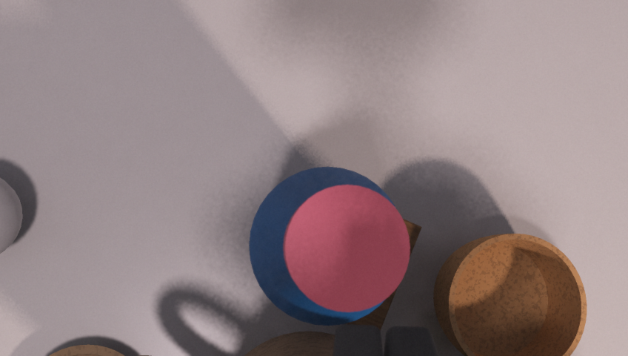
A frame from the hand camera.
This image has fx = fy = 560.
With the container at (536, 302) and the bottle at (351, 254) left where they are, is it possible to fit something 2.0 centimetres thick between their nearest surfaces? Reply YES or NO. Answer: YES
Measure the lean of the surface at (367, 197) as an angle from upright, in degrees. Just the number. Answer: 90
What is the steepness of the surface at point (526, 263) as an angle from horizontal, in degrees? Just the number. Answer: 0
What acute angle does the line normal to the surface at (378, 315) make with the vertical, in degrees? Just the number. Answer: 0
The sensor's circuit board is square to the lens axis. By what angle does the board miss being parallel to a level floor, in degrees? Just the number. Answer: 8
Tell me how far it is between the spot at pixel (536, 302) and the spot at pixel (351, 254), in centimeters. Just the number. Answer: 16.8
